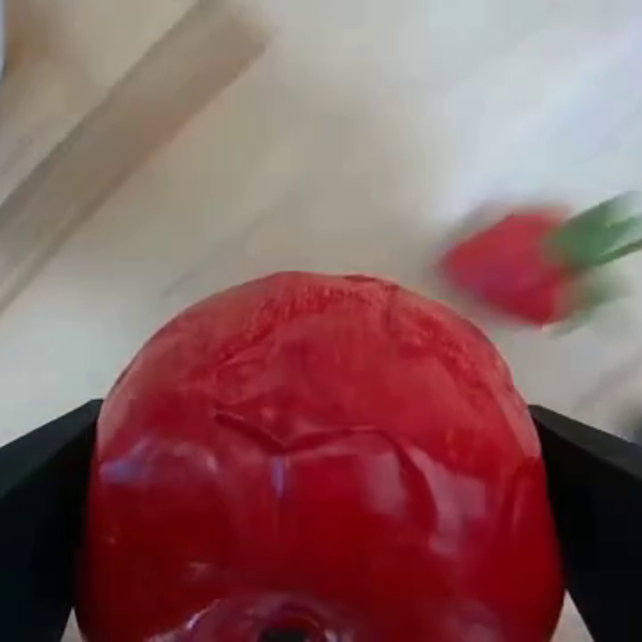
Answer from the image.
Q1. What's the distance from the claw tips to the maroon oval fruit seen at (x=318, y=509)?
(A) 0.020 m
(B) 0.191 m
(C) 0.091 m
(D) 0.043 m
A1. D

